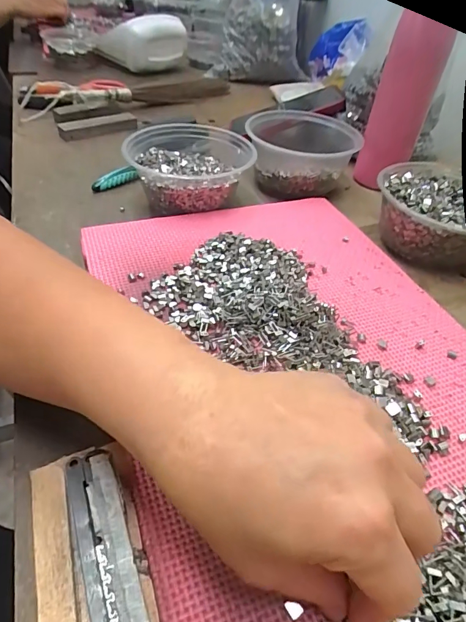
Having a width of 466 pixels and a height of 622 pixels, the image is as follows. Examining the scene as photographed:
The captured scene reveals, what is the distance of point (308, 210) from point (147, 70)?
0.58 m

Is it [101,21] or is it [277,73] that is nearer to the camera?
[277,73]

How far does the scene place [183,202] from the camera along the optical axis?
400mm

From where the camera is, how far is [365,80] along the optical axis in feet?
1.63

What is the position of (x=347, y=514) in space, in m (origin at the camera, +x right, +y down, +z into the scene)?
(0.036, 0.064, 0.125)

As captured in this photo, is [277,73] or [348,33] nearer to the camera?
[348,33]

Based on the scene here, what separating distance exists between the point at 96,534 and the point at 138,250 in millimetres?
236

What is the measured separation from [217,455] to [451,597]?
0.13m

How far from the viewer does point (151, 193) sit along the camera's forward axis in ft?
1.34

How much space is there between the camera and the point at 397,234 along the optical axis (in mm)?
385

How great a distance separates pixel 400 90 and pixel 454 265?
22.2 centimetres

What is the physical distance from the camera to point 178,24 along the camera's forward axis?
0.79 meters

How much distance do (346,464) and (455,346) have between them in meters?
0.21

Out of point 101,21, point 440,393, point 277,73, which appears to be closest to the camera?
point 440,393

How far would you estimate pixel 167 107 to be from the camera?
26.94 inches

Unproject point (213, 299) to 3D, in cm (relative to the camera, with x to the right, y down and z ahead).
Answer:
(-1.5, -0.9, 30.7)

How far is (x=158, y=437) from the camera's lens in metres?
0.14

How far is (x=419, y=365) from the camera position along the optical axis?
28.4 cm

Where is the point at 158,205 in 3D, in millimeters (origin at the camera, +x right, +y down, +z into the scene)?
(-77, -109, 414)

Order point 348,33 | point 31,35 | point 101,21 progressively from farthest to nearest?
point 101,21
point 31,35
point 348,33

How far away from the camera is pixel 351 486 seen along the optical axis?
0.13 metres

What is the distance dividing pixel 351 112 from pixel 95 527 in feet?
1.75
